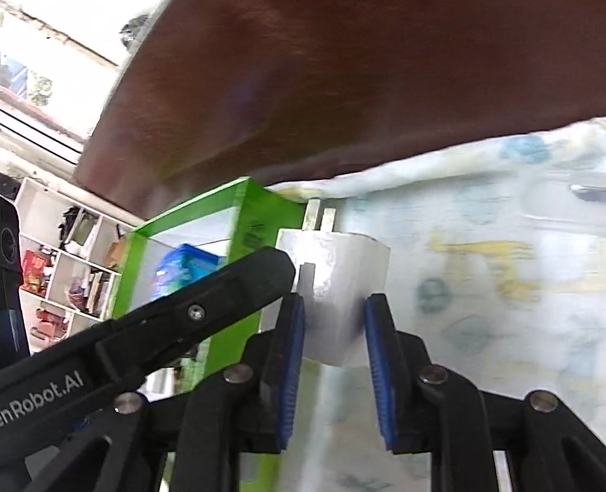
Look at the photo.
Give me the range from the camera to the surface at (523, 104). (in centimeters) 12.0
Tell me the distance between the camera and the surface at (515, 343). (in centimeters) 13.0
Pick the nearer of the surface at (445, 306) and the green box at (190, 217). surface at (445, 306)
